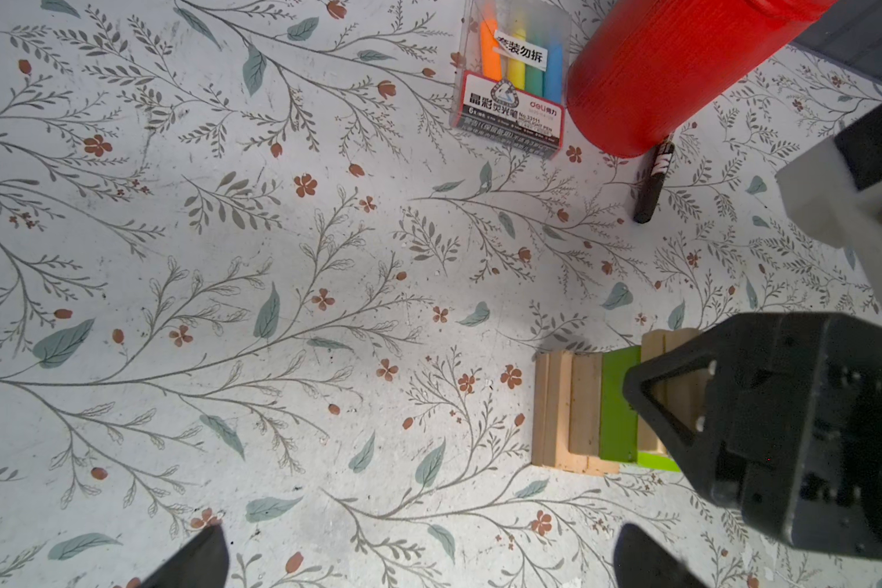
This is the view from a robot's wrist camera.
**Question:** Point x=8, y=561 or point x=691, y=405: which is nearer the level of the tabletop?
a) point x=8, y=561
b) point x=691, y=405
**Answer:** a

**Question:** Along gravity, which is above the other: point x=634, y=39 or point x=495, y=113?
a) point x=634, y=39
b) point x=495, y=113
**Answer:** a

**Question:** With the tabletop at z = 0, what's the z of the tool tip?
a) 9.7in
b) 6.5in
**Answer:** b

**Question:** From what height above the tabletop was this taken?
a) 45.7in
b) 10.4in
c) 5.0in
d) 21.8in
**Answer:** b

